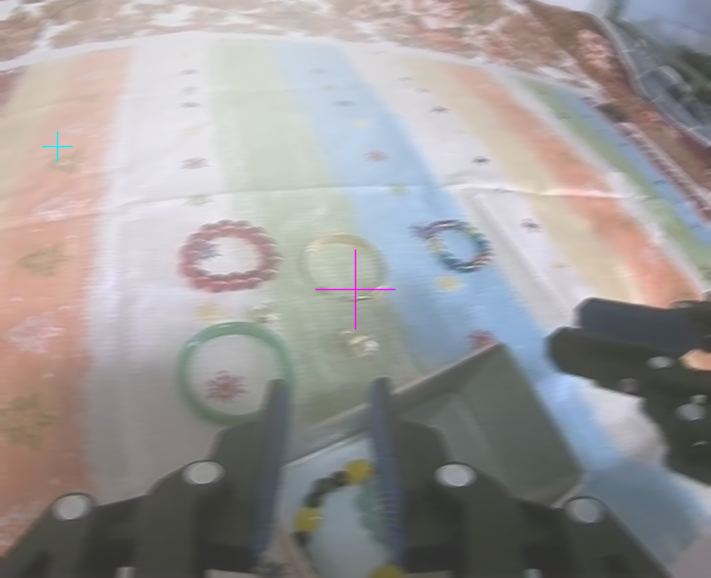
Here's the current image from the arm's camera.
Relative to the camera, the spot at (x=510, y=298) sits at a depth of 36cm.
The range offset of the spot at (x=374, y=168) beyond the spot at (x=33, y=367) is 22cm.
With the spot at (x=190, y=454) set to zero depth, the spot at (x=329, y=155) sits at 22cm.
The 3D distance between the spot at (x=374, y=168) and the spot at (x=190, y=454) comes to 33cm.
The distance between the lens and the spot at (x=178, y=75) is 50cm.
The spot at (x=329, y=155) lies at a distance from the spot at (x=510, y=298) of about 23cm.
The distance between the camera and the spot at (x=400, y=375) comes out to 29cm.
